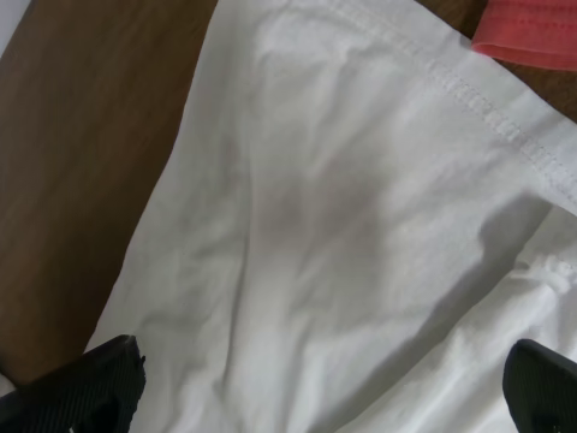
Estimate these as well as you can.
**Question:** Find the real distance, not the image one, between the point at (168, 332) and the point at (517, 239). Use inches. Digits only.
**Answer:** 8.5

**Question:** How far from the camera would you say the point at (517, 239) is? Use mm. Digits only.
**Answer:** 151

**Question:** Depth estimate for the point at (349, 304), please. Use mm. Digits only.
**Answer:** 194

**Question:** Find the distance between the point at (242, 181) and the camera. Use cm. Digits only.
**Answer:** 22.0

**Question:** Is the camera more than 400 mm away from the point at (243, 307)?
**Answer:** no

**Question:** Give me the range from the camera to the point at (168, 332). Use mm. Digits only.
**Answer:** 265

